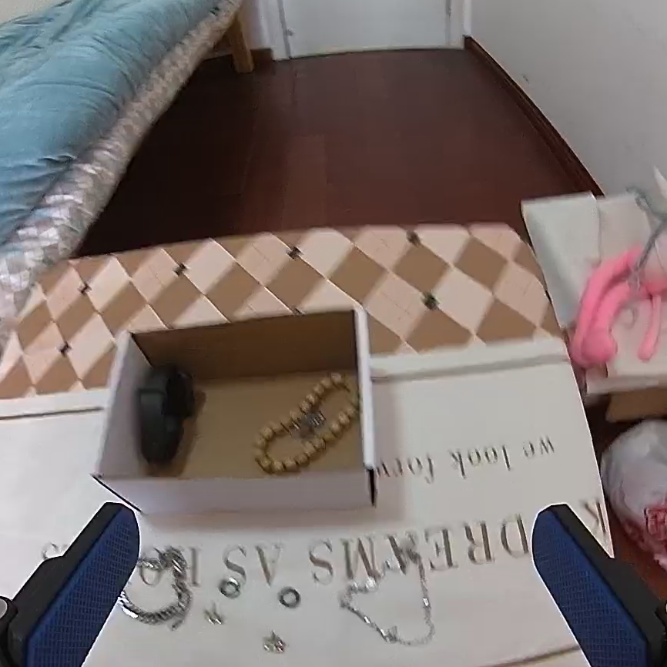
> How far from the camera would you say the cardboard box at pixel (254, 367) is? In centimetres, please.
The cardboard box at pixel (254, 367) sits about 38.3 centimetres away.
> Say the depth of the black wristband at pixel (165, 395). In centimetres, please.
Somewhere near 33.7 centimetres.
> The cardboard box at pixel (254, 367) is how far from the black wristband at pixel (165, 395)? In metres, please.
0.079 metres
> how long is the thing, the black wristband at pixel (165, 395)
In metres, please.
It comes to about 0.074 metres.
